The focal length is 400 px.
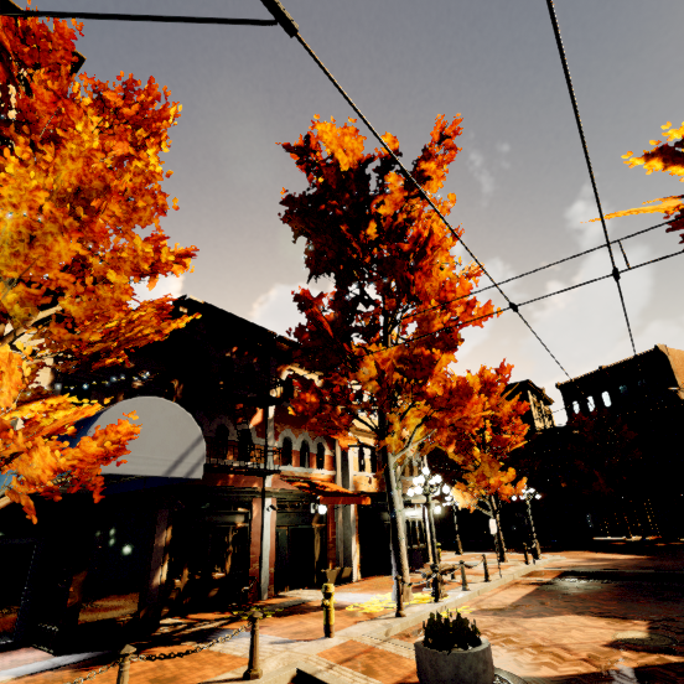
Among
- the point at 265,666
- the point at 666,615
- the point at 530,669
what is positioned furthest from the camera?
the point at 666,615

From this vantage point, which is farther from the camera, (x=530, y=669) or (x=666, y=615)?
(x=666, y=615)

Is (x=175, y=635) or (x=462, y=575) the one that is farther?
(x=462, y=575)

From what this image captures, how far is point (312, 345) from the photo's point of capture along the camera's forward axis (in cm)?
1273

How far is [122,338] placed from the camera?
6.79 metres

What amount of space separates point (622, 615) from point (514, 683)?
19.1 ft

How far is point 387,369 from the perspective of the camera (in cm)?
1004

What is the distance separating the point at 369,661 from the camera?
6451 millimetres

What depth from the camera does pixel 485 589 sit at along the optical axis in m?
12.4

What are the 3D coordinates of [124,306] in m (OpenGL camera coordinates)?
(-3.80, 0.60, -7.13)

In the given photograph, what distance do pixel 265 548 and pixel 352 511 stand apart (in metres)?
4.47

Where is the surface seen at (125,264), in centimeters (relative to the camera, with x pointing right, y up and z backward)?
(-312, 111, -592)

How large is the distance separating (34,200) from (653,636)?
40.6 ft

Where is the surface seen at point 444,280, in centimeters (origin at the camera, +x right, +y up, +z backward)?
(399, 234, -1532)

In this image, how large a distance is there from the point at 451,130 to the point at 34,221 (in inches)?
573

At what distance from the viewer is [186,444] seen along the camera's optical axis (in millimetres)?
6904

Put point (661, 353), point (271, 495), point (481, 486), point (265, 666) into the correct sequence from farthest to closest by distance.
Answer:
point (661, 353), point (481, 486), point (271, 495), point (265, 666)

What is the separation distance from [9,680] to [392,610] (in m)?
7.80

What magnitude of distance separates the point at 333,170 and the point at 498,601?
1452cm

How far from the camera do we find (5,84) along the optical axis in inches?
273

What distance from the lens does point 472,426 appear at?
12.9 m

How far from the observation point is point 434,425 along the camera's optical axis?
1161 cm

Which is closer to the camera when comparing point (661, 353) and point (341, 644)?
point (341, 644)
